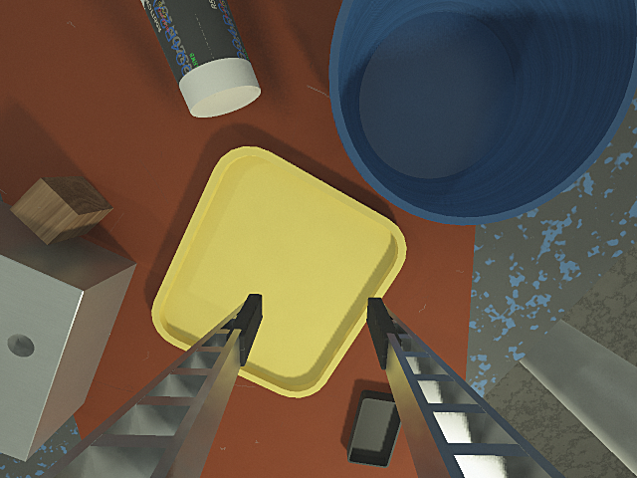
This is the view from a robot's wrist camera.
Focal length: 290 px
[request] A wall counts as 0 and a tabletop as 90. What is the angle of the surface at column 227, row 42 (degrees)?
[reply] 43°
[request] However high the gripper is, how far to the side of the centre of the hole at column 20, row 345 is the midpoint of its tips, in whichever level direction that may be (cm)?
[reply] 19.3cm
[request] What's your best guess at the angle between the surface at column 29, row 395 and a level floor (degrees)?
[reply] 0°
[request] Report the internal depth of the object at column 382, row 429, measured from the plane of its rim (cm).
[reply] 0.8cm
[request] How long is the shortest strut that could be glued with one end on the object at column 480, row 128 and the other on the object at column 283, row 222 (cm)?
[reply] 2.2cm
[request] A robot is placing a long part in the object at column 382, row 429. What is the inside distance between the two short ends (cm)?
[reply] 6.8cm
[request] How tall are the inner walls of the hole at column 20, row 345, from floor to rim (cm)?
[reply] 0.7cm
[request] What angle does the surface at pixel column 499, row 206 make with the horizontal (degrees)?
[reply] 85°
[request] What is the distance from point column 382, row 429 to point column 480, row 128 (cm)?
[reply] 26.2cm
